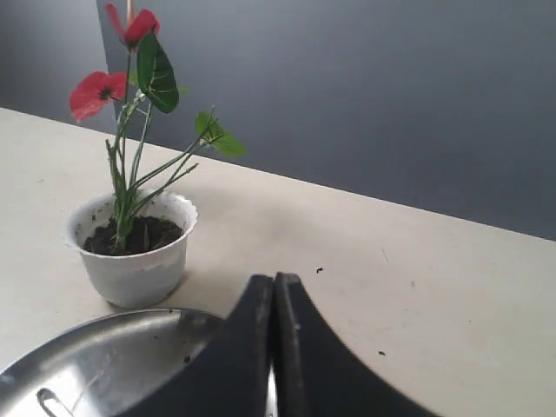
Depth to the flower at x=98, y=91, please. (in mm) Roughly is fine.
572
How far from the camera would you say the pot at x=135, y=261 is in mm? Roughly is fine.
376
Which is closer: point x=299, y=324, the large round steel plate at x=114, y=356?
point x=299, y=324
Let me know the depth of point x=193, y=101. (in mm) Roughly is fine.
1041
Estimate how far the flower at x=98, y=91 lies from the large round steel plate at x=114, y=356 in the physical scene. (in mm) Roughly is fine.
352
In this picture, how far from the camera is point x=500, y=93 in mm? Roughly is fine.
754
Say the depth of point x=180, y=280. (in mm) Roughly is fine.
474
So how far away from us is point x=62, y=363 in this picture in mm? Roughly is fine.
362
